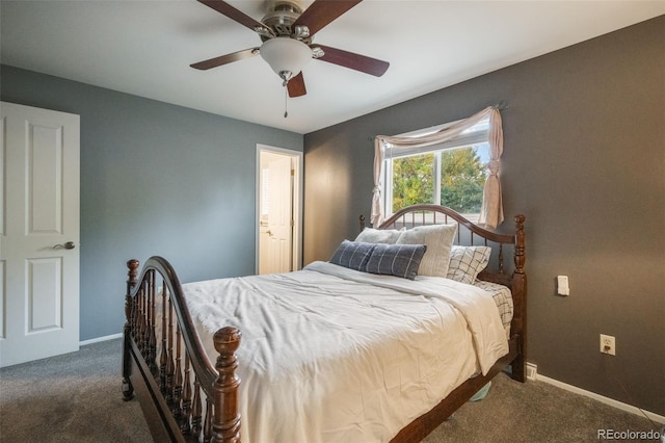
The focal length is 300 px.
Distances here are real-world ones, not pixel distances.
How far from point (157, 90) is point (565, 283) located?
158 inches

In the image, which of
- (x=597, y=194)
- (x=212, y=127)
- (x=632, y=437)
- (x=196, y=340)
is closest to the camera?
(x=196, y=340)

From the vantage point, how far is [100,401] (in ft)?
6.55

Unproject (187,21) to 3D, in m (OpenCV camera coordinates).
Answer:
(-0.95, -1.30, 1.96)

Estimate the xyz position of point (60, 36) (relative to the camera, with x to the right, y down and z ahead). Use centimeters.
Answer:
(-194, -132, 215)

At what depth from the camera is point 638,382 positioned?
75.4 inches

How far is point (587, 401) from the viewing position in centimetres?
204

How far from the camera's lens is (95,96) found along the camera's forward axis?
2.95 metres

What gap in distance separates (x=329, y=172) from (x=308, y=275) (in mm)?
1959

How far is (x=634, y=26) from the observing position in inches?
76.5

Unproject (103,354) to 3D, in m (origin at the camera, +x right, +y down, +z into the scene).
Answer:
(-2.07, 1.20, 2.72)

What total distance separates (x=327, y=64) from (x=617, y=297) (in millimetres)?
2696

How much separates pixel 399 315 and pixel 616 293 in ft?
5.20

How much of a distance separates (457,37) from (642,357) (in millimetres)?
2417

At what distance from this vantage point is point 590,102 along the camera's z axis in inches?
82.7

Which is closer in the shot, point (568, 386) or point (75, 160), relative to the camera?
point (568, 386)

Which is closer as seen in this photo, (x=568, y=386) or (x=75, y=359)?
(x=568, y=386)

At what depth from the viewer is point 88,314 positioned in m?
2.96

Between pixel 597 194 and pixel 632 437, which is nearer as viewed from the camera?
pixel 632 437

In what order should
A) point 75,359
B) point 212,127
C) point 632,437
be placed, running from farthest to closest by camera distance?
1. point 212,127
2. point 75,359
3. point 632,437

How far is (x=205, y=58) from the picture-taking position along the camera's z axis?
244cm

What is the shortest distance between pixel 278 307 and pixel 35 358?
2488mm

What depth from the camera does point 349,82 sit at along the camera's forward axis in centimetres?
285
